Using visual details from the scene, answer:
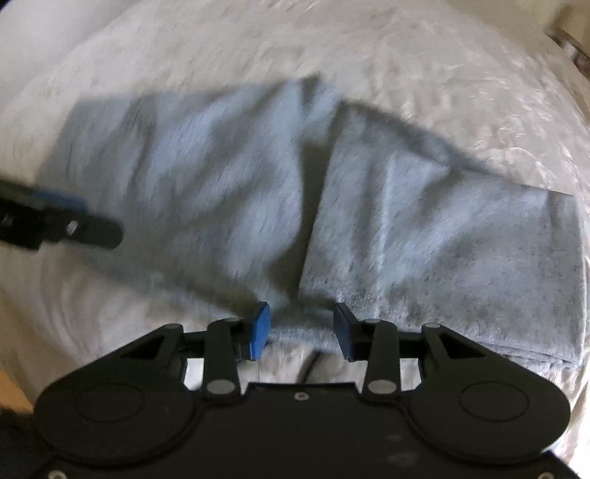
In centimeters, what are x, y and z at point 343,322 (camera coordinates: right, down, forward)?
(1.7, 3.1, 11.6)

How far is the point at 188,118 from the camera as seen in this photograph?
0.22 meters

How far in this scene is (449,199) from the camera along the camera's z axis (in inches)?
8.21

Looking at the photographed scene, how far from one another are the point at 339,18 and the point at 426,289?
1.652 feet

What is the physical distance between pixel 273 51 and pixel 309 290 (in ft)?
1.10

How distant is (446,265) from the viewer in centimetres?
19.6

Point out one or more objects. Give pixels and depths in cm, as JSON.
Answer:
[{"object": "pants", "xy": [435, 235], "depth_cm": 20.1}]

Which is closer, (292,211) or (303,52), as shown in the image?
(292,211)

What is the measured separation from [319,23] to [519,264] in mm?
480

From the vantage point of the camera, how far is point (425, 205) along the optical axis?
0.686ft

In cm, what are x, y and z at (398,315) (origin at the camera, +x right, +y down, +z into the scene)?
(6.6, 4.6, 18.4)

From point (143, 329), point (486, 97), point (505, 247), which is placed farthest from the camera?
point (486, 97)

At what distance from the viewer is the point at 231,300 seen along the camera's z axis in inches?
7.00

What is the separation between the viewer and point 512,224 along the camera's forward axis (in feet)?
0.68

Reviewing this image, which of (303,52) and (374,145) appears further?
(303,52)

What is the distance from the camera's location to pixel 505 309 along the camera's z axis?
0.18 metres

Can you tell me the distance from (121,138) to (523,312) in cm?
42.2

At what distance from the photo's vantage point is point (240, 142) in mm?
218
